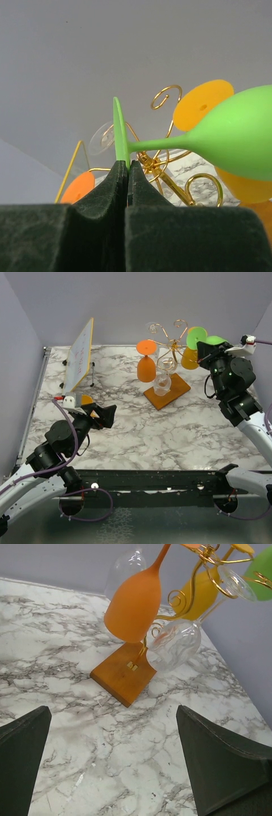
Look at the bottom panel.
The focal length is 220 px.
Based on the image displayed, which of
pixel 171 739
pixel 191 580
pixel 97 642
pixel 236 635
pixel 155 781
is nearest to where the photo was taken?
pixel 191 580

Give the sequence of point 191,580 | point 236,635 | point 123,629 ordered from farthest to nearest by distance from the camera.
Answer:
point 236,635
point 191,580
point 123,629

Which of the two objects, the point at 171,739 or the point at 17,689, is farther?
the point at 171,739

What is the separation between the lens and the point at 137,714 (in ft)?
1.717

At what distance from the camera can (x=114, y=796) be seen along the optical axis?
0.392 metres

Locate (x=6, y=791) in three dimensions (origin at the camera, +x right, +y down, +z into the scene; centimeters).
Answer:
(-5.5, 4.7, 9.0)

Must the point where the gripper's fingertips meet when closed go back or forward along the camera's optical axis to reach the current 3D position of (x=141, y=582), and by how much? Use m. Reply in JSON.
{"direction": "forward", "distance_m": 0.179}

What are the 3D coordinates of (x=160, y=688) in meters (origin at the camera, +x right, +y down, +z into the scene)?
(0.067, 0.023, 0.614)

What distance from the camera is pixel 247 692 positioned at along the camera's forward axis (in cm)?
83.7

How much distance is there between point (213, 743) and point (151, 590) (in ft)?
0.953

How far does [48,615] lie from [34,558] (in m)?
0.165

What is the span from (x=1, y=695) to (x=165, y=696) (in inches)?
15.38

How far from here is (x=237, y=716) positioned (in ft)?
2.292

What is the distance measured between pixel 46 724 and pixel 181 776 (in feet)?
1.368

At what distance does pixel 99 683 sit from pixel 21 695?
0.171m

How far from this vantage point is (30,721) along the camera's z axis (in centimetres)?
11.4

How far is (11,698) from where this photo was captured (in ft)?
1.331

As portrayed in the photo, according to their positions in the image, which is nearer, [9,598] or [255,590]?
[255,590]

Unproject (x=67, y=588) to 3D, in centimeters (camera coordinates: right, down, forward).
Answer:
(-21.7, -29.1, 69.4)

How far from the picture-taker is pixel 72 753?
40.1 centimetres

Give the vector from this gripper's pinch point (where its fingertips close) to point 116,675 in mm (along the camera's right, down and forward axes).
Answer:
(-33, -31, 389)

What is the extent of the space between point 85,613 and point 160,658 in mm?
371

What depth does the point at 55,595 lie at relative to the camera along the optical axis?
64.0 centimetres

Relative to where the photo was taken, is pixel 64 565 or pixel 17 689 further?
pixel 64 565

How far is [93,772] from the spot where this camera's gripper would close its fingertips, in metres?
0.298

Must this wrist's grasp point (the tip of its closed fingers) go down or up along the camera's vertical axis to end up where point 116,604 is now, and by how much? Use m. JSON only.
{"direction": "up", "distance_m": 0.140}

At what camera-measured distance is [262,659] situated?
2.600 ft
